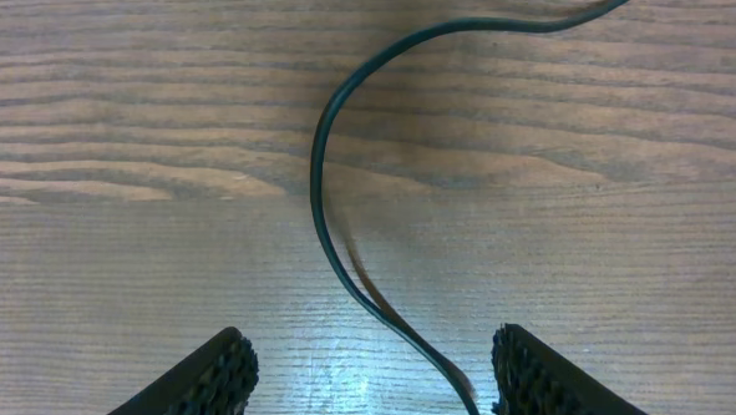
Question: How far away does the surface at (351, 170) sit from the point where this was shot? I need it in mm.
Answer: That's 205 mm.

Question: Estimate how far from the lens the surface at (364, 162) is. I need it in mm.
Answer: 205 mm, roughly.

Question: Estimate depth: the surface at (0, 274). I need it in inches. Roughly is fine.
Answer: The surface at (0, 274) sits about 8 in away.

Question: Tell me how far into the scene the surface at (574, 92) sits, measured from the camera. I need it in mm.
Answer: 199 mm.

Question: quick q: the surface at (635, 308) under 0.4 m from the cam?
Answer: yes

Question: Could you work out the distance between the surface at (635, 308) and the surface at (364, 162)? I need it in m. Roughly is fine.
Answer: About 0.15 m apart.

